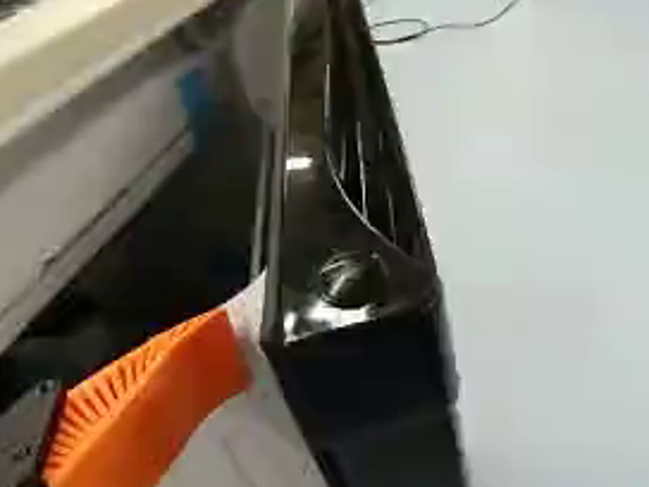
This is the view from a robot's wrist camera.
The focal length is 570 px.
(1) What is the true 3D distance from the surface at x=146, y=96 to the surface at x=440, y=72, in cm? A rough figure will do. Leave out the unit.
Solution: 172
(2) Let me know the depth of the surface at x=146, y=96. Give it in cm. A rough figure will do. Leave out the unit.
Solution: 46
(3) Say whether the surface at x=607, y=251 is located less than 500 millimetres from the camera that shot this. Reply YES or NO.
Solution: NO
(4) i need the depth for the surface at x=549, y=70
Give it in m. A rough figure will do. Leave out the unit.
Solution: 1.86
